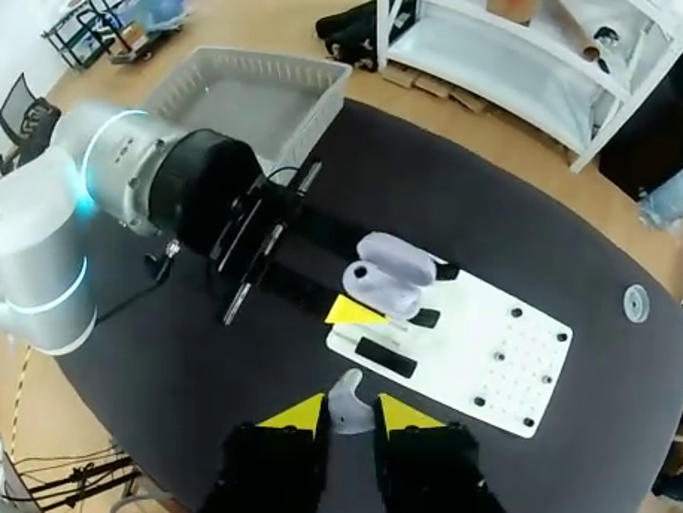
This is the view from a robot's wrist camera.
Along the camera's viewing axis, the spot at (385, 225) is 16in out.
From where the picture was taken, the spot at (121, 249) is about 17in away.
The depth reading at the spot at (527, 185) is 16in.
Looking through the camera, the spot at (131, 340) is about 15in away.
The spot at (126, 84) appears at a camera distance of 72in.
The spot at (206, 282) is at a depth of 16in.
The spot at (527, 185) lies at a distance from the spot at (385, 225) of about 9in.
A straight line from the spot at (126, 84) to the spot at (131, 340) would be 100in long.
